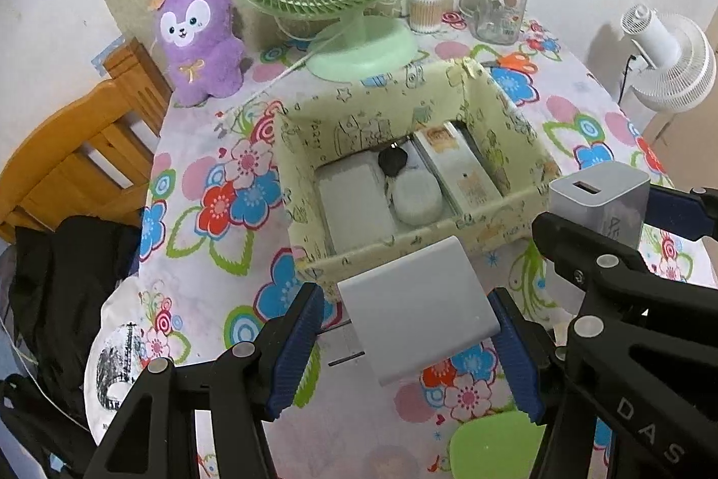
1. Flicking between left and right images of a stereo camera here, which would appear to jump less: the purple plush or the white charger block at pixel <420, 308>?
the purple plush
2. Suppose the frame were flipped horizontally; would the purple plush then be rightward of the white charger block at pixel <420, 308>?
yes
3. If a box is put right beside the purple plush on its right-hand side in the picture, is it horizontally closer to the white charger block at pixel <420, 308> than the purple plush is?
yes
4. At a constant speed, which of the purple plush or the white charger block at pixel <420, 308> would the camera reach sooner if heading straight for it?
the white charger block
